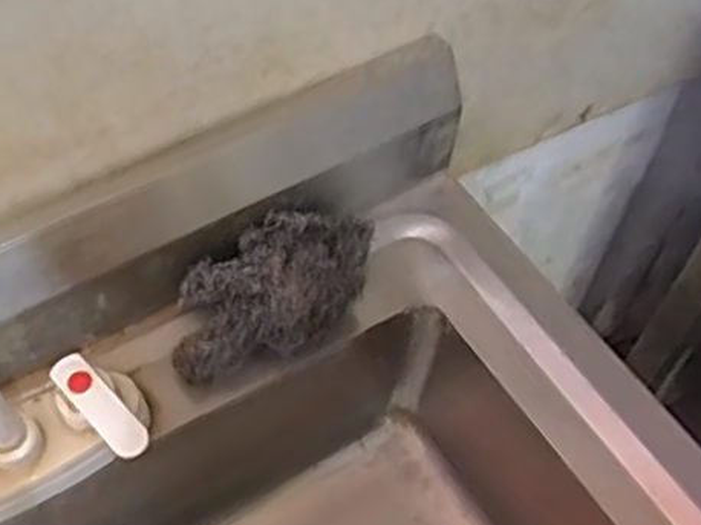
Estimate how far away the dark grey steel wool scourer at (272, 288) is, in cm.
61.7
